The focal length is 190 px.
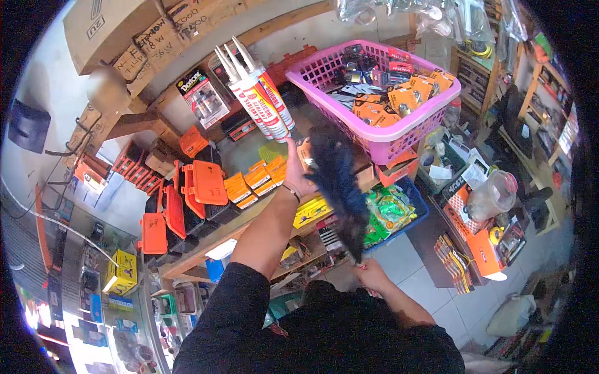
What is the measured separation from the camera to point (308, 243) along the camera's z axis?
0.907 m

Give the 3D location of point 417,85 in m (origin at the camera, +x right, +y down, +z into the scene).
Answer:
(0.277, -0.234, 0.310)

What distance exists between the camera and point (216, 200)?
0.411m

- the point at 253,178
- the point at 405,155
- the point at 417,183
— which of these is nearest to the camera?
the point at 253,178

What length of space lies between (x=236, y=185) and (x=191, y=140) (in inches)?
12.36

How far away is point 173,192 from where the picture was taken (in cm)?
46.5

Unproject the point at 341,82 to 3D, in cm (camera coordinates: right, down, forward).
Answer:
(16.3, -36.0, 55.1)

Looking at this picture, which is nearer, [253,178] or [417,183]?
[253,178]

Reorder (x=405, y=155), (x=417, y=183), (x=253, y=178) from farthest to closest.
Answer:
(x=417, y=183), (x=405, y=155), (x=253, y=178)

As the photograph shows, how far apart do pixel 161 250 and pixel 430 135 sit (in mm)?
1104

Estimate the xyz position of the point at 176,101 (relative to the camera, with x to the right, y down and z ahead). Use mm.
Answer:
(-420, -325, 549)

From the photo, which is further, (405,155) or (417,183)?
(417,183)

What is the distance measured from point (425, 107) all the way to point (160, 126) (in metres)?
0.775

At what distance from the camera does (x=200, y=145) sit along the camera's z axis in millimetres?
601

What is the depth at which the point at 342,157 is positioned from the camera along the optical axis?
40.3cm

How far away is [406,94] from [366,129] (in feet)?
0.538

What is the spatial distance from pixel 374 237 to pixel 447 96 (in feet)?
1.922

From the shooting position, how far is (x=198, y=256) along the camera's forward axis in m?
0.493

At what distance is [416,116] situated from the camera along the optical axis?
10.36 inches

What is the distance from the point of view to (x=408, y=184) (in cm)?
76.7

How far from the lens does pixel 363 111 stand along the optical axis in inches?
14.55

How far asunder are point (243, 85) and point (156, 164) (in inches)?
17.38
